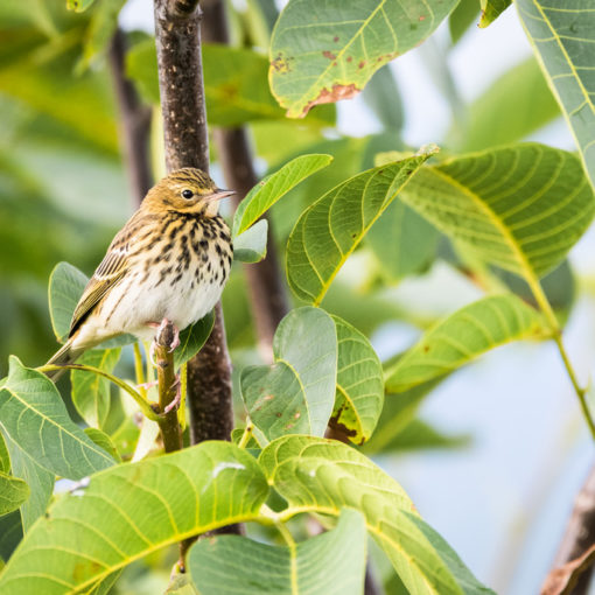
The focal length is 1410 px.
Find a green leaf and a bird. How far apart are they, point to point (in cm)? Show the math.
Green leaf: pixel (466, 340), depth: about 72.0 cm
Bird: pixel (155, 267), depth: about 79.3 cm
Difference across the image: about 17.1 cm
Depth difference = 79.3 - 72.0 = 7.3 cm
Total distance = sqrt(difference across the image^2 + depth difference^2) = sqrt(17.1^2 + 7.3^2) = 18.6 cm
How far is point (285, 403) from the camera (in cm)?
58.5
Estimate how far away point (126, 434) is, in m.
0.703
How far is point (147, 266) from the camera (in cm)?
79.6
